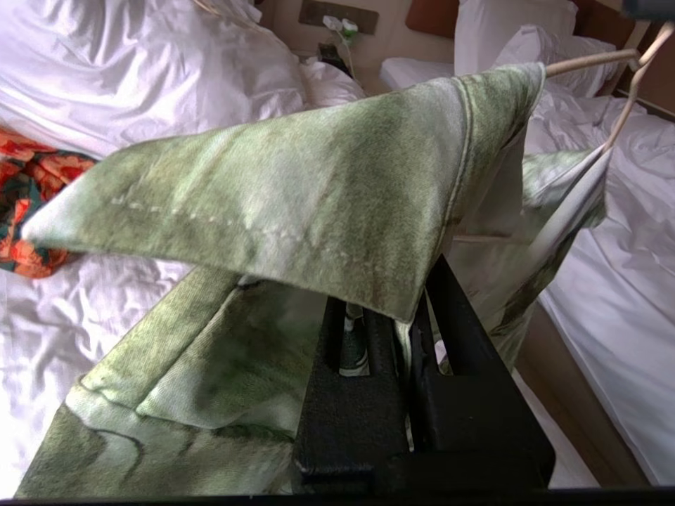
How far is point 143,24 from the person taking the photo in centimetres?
79.9

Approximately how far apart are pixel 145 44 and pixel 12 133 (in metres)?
0.273

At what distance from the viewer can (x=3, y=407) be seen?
1.871 ft

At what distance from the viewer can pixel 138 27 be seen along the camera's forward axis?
2.611ft

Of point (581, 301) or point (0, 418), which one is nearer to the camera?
point (0, 418)

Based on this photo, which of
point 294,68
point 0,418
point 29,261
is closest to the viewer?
point 0,418

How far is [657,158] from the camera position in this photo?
58.62 inches

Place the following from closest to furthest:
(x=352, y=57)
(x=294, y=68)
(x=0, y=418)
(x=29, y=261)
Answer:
(x=0, y=418), (x=29, y=261), (x=294, y=68), (x=352, y=57)

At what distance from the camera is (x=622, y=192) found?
140.9cm

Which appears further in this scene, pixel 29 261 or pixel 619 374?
pixel 619 374

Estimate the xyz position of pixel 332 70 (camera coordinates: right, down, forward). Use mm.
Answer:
(-16, -533, 1328)

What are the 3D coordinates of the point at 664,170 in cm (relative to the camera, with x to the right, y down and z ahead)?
(109.0, -27.5, 148.2)

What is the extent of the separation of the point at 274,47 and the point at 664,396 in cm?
125.4

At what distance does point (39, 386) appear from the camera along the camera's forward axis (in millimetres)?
599

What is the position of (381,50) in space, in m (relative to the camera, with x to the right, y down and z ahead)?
(0.193, -0.900, 2.014)

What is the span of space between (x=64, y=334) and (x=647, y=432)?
4.338 feet

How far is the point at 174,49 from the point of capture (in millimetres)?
814

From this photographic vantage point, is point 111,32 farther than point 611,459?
No

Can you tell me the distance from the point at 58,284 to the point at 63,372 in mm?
171

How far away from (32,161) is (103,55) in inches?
8.42

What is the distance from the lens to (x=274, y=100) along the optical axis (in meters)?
0.952

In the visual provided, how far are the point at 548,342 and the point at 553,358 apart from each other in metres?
0.050

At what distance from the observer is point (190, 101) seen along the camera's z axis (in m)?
0.833
